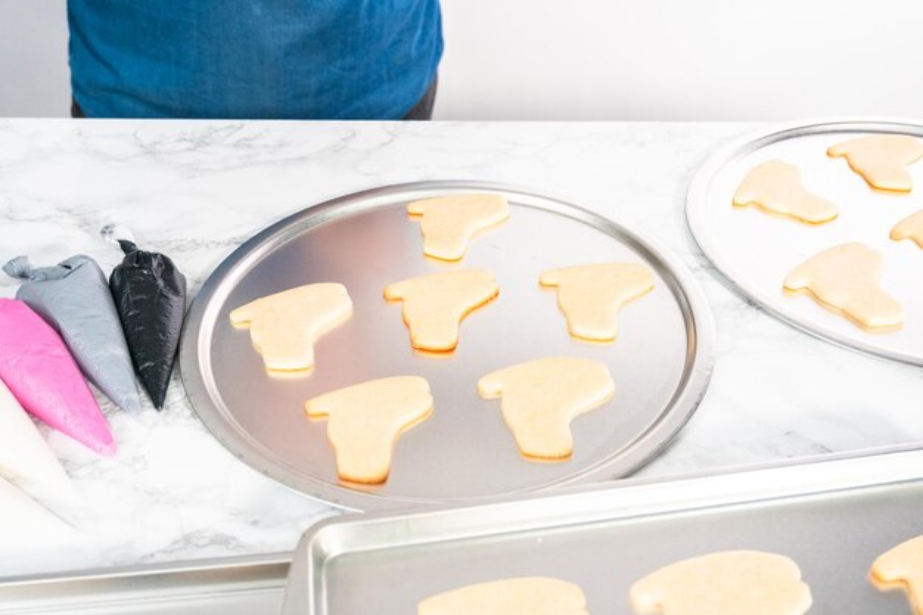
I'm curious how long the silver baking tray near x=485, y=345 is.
0.371 m

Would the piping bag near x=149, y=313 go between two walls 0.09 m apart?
yes

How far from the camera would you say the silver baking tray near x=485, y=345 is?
1.143 m

